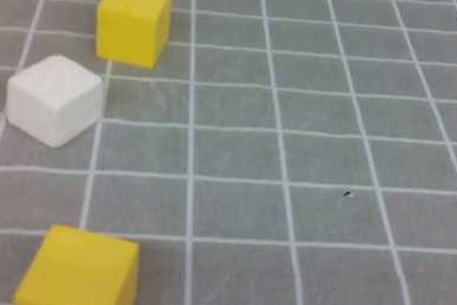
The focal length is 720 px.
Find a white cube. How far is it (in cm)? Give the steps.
Pixel: (54, 98)
Edge pixels: (14, 75), (94, 123)
Apparent size = √((94 - 14)² + (123 - 75)²) = 93 px
Physical size ≈ 4.8 cm
Depth = focal length · physical size / apparent size = 720 · 4.8 / 93 = 37.2 cm
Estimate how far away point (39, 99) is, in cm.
35.8
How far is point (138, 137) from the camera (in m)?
0.389
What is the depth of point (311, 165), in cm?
39.2
